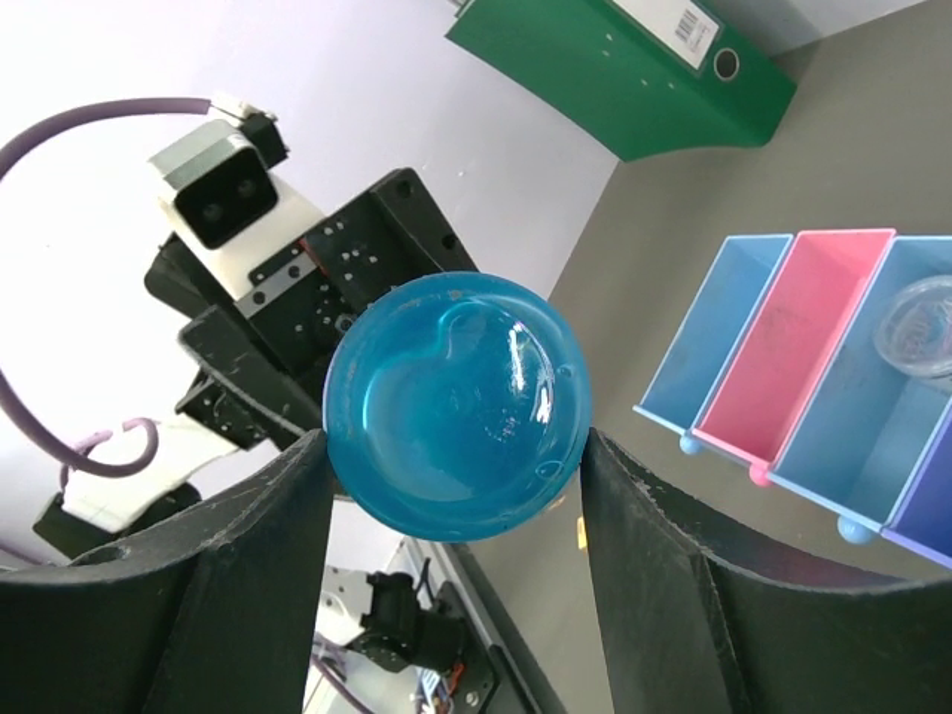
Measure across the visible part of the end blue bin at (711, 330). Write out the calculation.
True size: about 17.0 cm
Edge pixels: (661, 423), (763, 235)
Size in the image = sqrt((763 - 661)^2 + (423 - 235)^2) = 214 px
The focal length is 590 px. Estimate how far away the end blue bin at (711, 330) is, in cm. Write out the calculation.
Depth = focal length * true size / size in the image = 590 * 17.0 / 214 = 46.9 cm
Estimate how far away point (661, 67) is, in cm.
56.8
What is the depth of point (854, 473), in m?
0.377
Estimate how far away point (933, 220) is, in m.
0.413
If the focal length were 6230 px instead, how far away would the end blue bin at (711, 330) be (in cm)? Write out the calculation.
Depth = focal length * true size / size in the image = 6230 * 17.0 / 214 = 494.9 cm
